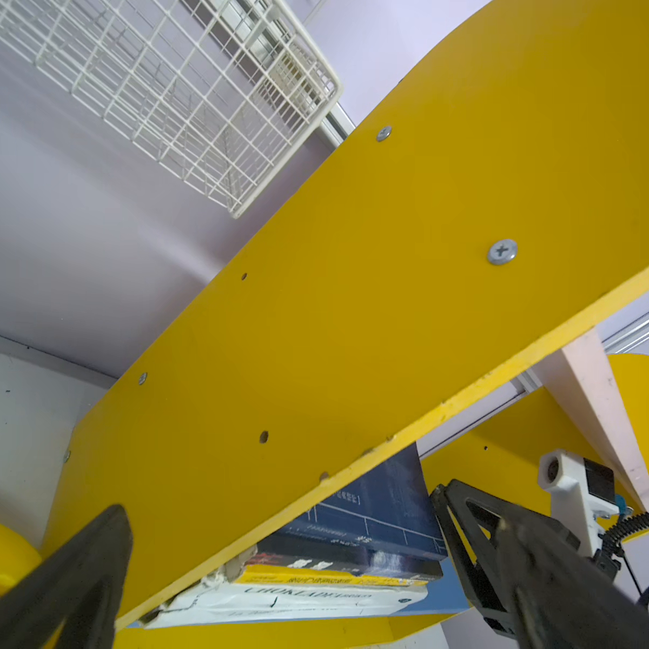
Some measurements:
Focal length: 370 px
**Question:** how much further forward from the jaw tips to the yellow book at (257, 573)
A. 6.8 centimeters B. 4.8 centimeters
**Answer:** B. 4.8 centimeters

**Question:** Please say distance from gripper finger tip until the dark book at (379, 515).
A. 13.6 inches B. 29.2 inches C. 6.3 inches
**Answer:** C. 6.3 inches

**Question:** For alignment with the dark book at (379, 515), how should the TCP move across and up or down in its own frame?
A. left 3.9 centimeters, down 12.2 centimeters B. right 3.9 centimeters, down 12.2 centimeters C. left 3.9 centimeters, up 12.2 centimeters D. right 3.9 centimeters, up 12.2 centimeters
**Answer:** B. right 3.9 centimeters, down 12.2 centimeters

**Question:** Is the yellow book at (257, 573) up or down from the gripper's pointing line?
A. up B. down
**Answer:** B. down

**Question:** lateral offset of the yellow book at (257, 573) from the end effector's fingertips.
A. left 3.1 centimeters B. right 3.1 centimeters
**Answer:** A. left 3.1 centimeters

